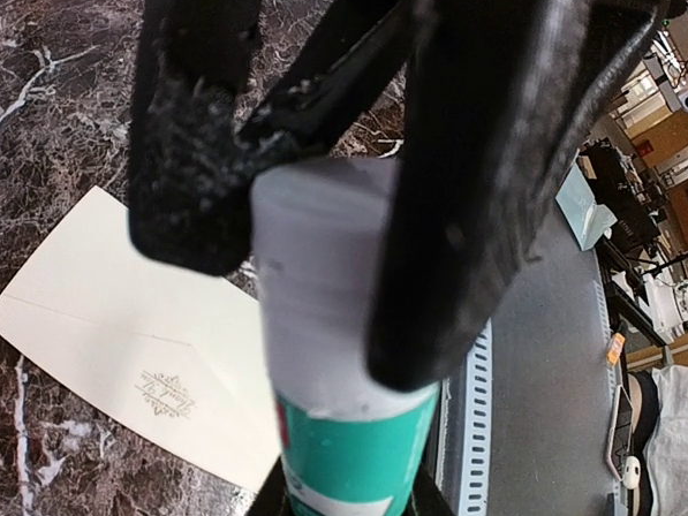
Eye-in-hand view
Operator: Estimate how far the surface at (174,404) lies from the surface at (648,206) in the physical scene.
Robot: 394.5 centimetres
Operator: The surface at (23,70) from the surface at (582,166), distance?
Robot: 379.5 centimetres
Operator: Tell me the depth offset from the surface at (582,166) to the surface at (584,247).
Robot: -243.9 centimetres
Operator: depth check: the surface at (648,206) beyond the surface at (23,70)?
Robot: Yes
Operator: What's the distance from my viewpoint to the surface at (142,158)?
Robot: 3.2 centimetres
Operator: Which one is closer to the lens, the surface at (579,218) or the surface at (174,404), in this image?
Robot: The surface at (174,404)
